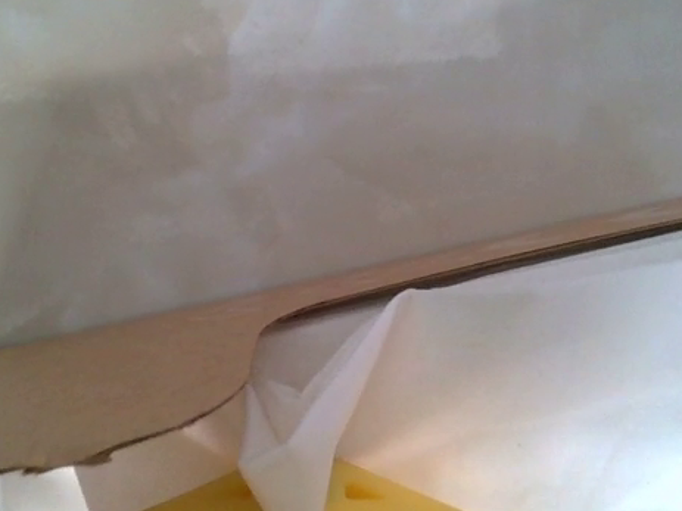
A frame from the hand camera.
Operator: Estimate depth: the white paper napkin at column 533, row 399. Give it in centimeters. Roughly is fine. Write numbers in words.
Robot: Eleven centimetres.
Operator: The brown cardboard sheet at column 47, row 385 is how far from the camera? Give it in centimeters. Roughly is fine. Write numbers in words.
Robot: Eight centimetres.
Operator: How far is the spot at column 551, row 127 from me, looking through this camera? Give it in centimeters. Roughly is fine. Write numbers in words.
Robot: Eleven centimetres.
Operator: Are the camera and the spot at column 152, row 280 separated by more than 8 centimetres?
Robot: Yes.
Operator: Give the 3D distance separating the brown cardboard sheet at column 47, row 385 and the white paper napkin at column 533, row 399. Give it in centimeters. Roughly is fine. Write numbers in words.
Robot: Nine centimetres.
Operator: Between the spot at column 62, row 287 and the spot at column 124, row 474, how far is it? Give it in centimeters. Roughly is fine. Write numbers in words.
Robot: Four centimetres.
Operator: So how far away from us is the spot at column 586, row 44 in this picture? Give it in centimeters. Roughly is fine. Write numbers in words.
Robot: Eleven centimetres.
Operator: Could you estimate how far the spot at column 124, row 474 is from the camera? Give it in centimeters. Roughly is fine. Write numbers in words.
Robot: Eleven centimetres.
